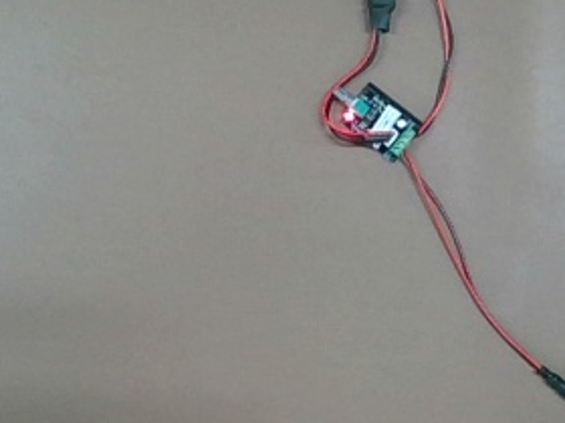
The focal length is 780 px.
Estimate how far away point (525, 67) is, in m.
0.558
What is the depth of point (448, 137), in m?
0.564
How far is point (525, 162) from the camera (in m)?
0.567
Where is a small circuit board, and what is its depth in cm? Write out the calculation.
Location: (390, 125)
Opposite edges: (352, 99), (409, 144)
Size in pixels = √((409 - 352)² + (144 - 99)²) = 73 px
Real size ≈ 5.1 cm
Depth = focal length × real size / size in pixels = 780 × 5.1 / 73 = 54.5 cm
